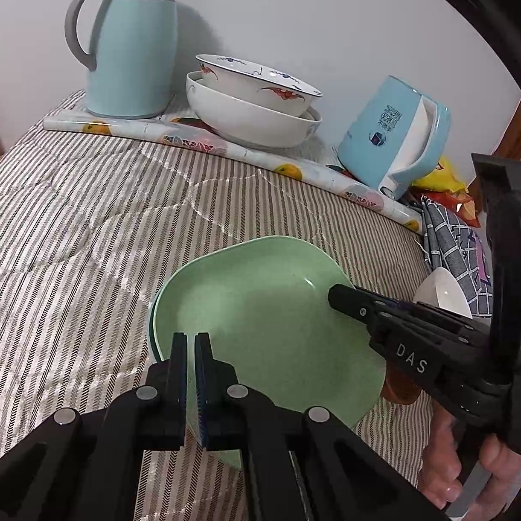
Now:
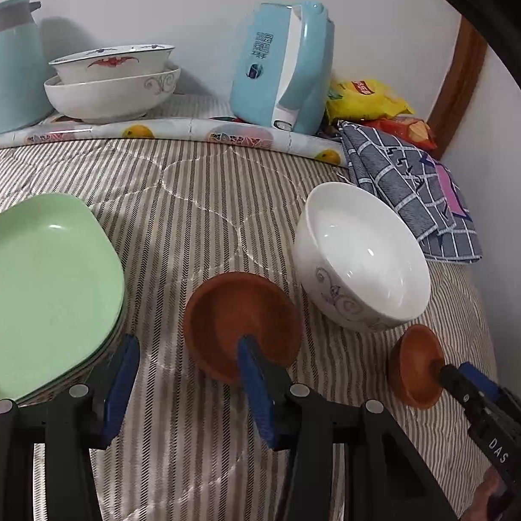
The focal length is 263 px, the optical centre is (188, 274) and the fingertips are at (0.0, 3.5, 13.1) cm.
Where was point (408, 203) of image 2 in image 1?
[463, 277]
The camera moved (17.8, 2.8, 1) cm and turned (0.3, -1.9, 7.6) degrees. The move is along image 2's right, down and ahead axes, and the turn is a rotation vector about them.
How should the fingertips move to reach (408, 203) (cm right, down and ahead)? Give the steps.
Same point in image 1: (463, 277)
Lens distortion: too large to triangulate
Estimated depth ≈ 20.0 cm
Right of the camera ≈ 23.5 cm
Down from the camera ≈ -7.6 cm
From the fingertips = (right, down, depth) − fingertips = (23.5, -7.6, 20.0) − (0.0, 3.5, 13.1) = (23.5, -11.1, 6.9) cm
Between the fingers? no
